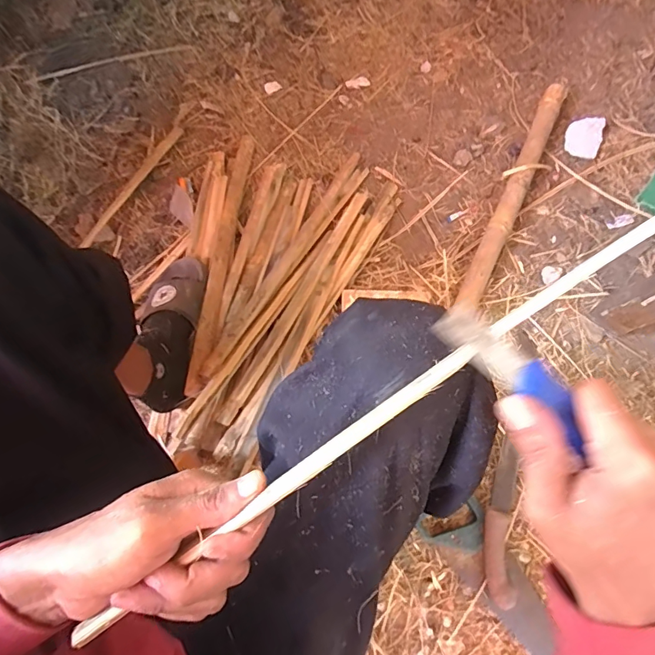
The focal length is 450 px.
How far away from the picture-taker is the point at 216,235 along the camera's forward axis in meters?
0.815

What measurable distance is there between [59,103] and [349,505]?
3.242ft

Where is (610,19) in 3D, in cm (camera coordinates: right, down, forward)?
(61.5, -66.3, 94.1)

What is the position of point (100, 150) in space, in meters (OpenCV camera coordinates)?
(-0.432, -0.339, 0.927)

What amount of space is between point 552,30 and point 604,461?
1.077 meters

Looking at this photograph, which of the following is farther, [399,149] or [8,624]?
[399,149]

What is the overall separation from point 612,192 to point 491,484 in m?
0.594

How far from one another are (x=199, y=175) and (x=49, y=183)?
0.844 feet

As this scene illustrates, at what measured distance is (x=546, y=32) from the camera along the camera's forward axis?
0.939 meters

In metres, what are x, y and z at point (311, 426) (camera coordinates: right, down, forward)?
(-0.008, 0.062, 0.278)

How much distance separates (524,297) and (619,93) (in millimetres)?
508

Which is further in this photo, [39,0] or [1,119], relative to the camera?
[39,0]

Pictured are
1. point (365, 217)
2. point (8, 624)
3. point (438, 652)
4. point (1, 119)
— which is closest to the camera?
point (8, 624)

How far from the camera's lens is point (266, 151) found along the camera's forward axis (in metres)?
0.911

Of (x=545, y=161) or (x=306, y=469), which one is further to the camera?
(x=545, y=161)

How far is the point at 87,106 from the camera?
0.952 metres

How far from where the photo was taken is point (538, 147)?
2.698 feet

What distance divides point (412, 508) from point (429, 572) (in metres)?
0.480

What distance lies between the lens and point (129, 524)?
0.233 m

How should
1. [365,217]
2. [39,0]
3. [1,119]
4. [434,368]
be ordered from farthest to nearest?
1. [39,0]
2. [1,119]
3. [365,217]
4. [434,368]

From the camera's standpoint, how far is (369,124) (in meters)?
0.927

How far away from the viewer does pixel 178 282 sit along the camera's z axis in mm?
774

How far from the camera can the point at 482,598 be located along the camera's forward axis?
26.09 inches
